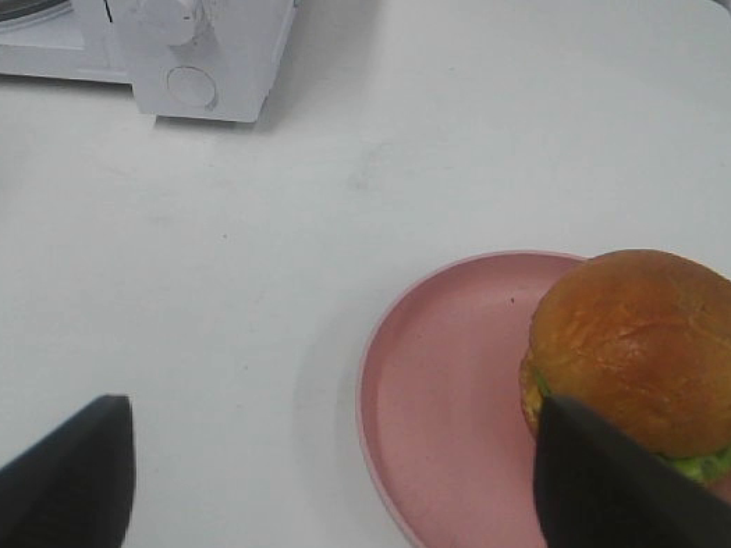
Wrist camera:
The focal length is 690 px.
what is distance of point 581,235 to the camera
Measure in cm.
47.8
Would you say the pink plate @ 449,401 is behind the burger @ 650,352, depth-wise, from the camera's view?
yes
What distance separates point 465,228 from the camera? Measure in cm.
47.9
distance from point 262,4 to the pink plate @ 449,401? Measure in cm.
30.4
Is point 380,54 or point 142,200 the nearer one?
point 142,200
Can you see whether point 81,445 or point 262,4 is farther from the camera?
point 262,4
Tell me the distance from the viewpoint to point 163,260. Measure in cm.
45.6
Distance from the burger @ 650,352 to point 380,54? Measure in cm.
39.3
